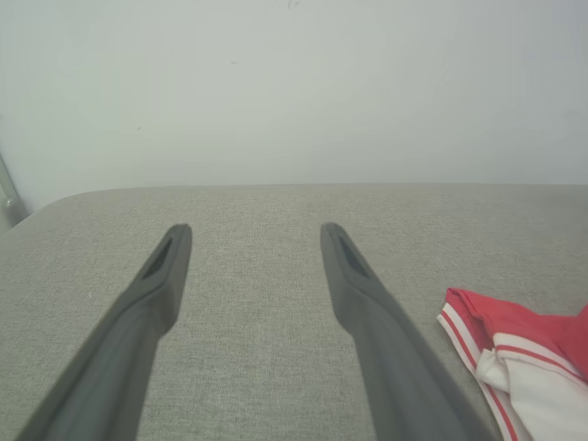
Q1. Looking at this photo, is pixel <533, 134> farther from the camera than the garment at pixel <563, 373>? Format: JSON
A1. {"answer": true}

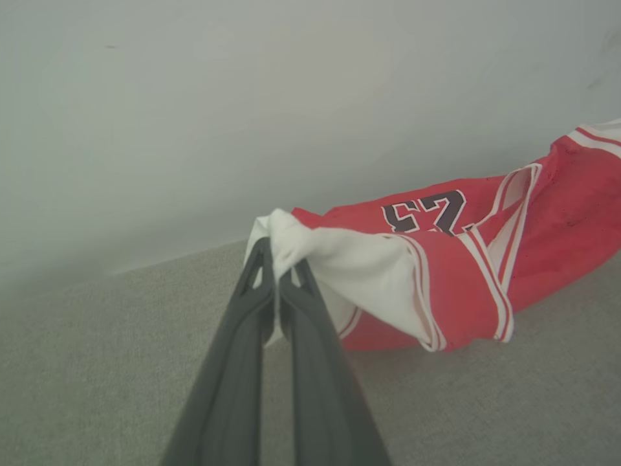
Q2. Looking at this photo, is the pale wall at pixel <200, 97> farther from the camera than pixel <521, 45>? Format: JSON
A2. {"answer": false}

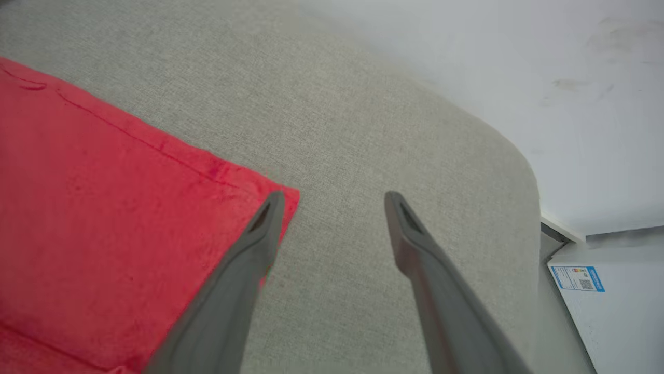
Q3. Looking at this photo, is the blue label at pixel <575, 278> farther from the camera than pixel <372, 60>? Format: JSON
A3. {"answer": true}

